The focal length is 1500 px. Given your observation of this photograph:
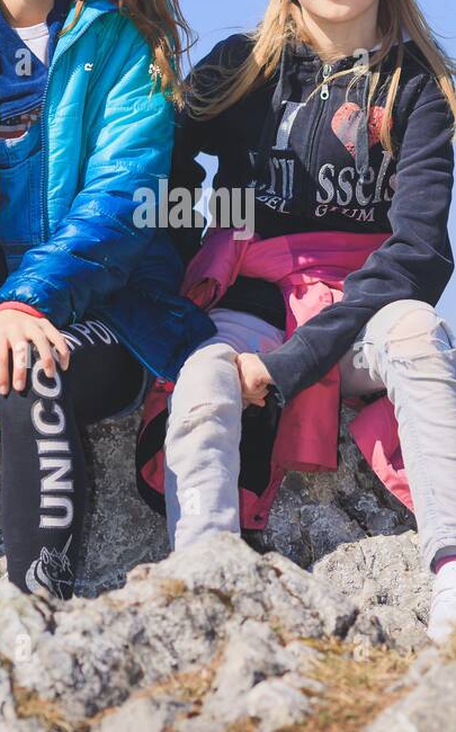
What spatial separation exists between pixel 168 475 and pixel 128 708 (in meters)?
1.60

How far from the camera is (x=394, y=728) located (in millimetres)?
3639

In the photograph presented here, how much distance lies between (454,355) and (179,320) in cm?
105

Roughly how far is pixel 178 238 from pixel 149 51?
2.62 feet

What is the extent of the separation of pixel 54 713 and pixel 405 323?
228 cm

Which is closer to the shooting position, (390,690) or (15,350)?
(390,690)

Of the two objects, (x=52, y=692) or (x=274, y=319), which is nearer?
(x=52, y=692)

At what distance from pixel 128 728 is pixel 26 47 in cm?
304

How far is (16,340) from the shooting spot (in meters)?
5.18

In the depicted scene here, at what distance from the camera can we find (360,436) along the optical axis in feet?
19.8

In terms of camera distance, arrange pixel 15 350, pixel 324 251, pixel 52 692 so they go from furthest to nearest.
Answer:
pixel 324 251
pixel 15 350
pixel 52 692

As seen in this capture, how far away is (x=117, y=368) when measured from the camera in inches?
221

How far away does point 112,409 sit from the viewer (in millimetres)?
5692

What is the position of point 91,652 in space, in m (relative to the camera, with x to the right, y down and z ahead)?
(-0.37, 0.76, 4.07)

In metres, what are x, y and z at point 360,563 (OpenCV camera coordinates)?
(0.53, 0.78, 6.02)

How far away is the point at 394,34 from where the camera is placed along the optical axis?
6156 mm

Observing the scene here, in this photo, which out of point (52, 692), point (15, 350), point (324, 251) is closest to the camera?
point (52, 692)

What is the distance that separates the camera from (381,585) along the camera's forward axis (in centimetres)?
594

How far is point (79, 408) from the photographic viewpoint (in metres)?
5.47

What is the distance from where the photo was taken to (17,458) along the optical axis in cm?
516

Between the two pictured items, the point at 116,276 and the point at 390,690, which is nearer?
the point at 390,690

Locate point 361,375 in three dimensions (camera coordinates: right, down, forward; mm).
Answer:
(523, 36, 5878)

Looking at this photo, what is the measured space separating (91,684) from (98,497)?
2.19m
